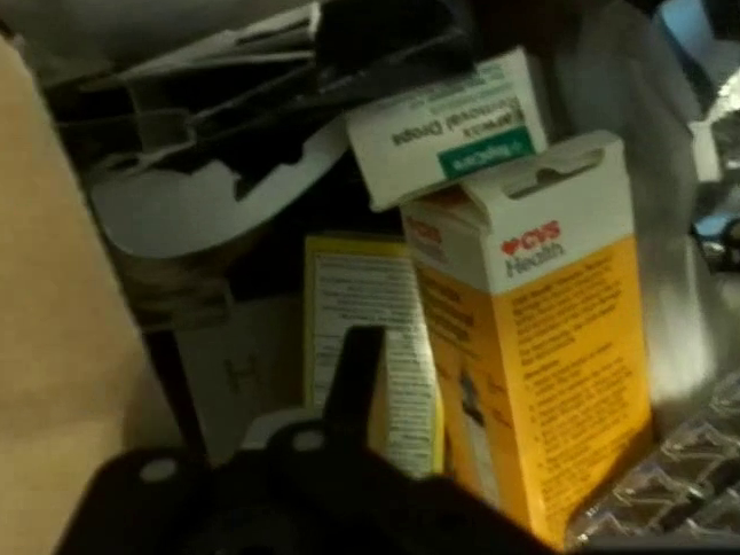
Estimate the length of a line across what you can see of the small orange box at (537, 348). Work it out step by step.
Real span ≈ 5.9 cm
Endpoints: (437, 369), (642, 328)
Apparent span = sqrt((642 - 437)^2 + (369 - 328)^2) = 209 px
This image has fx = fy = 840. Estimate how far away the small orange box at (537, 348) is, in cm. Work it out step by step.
Distance = focal length * real span / apparent span = 840 * 5.9 / 209 = 23.7 cm
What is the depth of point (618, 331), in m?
0.222
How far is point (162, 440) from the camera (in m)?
0.122
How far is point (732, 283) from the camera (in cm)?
26.2
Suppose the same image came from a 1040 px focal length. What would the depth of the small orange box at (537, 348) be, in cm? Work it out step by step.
Distance = focal length * real span / apparent span = 1040 * 5.9 / 209 = 29.4 cm
